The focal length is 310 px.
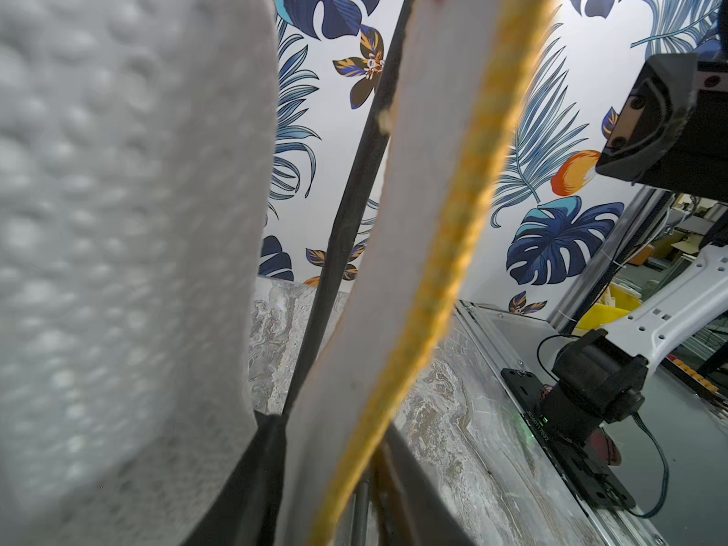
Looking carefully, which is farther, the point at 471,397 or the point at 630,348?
the point at 471,397

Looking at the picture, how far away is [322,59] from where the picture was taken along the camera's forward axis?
47.6 centimetres

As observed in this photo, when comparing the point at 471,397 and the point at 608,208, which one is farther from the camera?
the point at 608,208

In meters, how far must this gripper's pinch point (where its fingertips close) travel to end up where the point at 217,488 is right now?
0.04

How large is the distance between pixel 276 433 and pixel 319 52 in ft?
1.77

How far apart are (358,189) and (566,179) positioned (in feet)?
2.06

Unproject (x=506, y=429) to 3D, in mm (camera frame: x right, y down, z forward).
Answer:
(202, 211, 480)

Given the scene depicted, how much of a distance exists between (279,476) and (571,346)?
486mm

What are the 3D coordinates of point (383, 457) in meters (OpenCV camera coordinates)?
(0.004, 0.041, 0.076)

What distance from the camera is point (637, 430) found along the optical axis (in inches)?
23.02

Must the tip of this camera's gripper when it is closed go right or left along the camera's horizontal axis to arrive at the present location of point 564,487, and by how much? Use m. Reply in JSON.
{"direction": "right", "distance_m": 0.263}

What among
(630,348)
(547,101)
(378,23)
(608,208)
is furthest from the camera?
(608,208)

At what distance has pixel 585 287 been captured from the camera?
77.7 centimetres

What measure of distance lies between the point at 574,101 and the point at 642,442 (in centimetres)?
55.0

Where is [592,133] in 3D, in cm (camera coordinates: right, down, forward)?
(42.5, -24.7, 61.8)

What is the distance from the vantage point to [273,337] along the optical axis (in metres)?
0.46

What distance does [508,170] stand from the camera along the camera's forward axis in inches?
24.76

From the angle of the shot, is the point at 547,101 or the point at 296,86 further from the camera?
the point at 547,101

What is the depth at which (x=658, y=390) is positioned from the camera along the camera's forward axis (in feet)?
2.38

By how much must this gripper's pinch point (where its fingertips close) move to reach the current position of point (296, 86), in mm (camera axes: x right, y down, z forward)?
(-103, -338, 391)

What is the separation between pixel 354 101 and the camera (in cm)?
51.6

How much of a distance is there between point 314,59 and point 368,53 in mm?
89

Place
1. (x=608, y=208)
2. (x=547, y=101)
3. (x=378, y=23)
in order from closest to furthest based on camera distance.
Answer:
1. (x=378, y=23)
2. (x=547, y=101)
3. (x=608, y=208)

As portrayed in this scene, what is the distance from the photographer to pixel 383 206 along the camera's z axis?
0.227ft

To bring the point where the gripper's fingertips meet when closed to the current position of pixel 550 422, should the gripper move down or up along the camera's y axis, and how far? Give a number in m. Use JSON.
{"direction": "down", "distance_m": 0.157}

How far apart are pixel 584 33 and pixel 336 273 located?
609 millimetres

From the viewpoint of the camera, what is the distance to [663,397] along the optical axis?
70.9cm
